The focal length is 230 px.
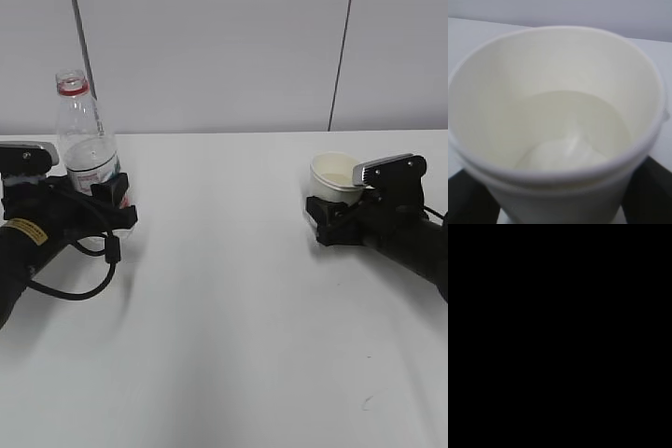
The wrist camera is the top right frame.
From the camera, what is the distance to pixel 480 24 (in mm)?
366

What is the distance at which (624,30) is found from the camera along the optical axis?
0.31m

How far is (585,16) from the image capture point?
0.31m

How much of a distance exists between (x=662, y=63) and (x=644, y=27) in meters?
0.08

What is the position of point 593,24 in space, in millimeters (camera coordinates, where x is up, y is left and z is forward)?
(122, -47, 317)

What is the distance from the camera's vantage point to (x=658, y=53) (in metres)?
0.26

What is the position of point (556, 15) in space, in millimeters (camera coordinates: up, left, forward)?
(140, 4, 330)

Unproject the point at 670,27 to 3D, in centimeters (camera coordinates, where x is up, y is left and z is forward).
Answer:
(10.5, -13.7, 28.1)

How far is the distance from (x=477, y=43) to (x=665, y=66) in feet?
0.79

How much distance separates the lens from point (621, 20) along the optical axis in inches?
11.78

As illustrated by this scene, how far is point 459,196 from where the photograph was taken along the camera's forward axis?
72mm

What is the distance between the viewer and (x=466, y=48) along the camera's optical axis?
0.31m

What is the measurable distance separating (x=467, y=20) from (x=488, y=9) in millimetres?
44

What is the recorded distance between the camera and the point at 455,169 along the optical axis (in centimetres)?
16.2

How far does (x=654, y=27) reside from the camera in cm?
28.7

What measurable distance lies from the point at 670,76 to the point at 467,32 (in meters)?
0.29

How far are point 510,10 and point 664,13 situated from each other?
0.22m
